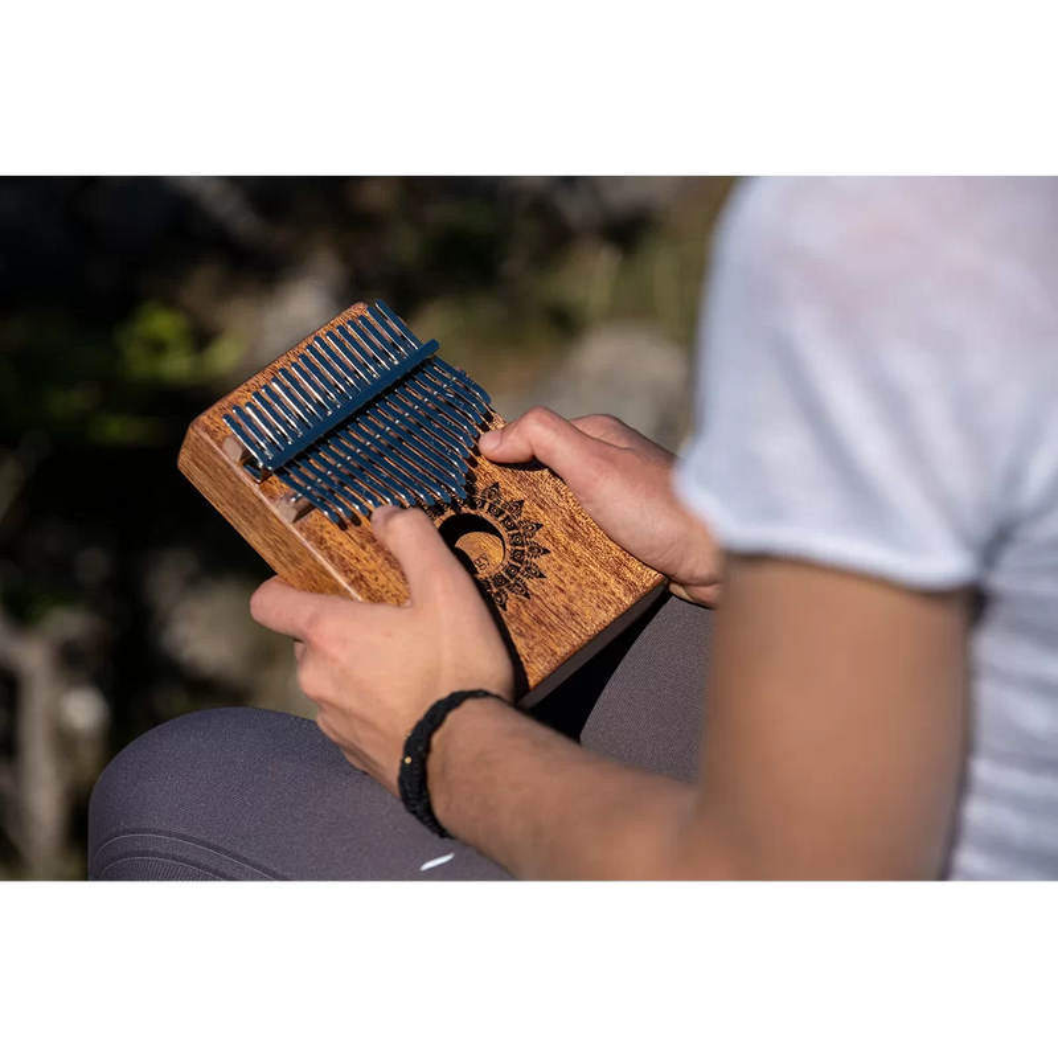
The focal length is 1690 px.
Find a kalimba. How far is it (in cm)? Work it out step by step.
Location: (409, 456)
Endpoints: (230, 393), (631, 615)
Size in the image = √((631 − 230)² + (615 − 393)²) = 458 px
Real size ≈ 21.0 cm
Distance = focal length × real size ÷ size in the image = 1690 × 21.0 ÷ 458 = 77.5 cm
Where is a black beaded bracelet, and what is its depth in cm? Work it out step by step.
Location: (422, 753)
Endpoints: (411, 813), (456, 691)
Size in the image = √((456 − 411)² + (813 − 691)²) = 130 px
Real size ≈ 5.1 cm
Distance = focal length × real size ÷ size in the image = 1690 × 5.1 ÷ 130 = 66.3 cm
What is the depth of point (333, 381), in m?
0.785
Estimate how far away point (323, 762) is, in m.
0.735
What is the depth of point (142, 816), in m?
0.719
